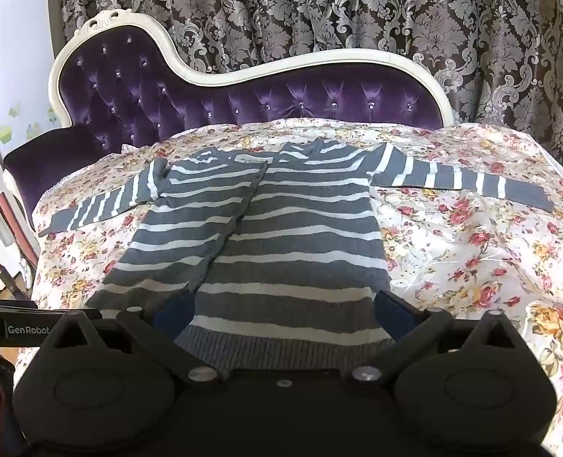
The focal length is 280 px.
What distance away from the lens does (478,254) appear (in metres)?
0.21

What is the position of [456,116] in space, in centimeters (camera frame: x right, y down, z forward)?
(48.4, -31.3, 61.7)

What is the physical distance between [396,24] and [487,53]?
259mm

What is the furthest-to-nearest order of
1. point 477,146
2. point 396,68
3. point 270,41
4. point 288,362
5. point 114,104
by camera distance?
1. point 114,104
2. point 270,41
3. point 396,68
4. point 477,146
5. point 288,362

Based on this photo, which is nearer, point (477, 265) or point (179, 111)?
point (477, 265)

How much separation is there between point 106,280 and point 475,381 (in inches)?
13.84

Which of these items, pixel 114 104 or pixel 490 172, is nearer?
pixel 490 172

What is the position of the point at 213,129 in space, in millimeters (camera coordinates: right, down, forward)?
(-196, -285, 755)

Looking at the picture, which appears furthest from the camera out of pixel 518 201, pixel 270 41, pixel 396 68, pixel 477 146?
pixel 270 41

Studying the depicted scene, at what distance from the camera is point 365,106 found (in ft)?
2.10

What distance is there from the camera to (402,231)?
297 millimetres

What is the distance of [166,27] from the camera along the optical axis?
0.69 meters

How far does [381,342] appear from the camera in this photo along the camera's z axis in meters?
0.19

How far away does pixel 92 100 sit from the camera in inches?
28.08

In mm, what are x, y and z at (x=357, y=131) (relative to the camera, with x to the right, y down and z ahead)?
(164, -213, 568)

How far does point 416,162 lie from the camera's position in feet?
1.35

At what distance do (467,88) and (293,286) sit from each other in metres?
0.72

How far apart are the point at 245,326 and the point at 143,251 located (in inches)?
7.58

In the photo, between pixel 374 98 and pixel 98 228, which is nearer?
pixel 98 228

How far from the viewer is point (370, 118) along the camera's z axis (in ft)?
2.13

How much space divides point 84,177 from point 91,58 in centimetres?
44.3

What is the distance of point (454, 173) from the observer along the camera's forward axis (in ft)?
1.16

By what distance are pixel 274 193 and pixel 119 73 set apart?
2.587 ft
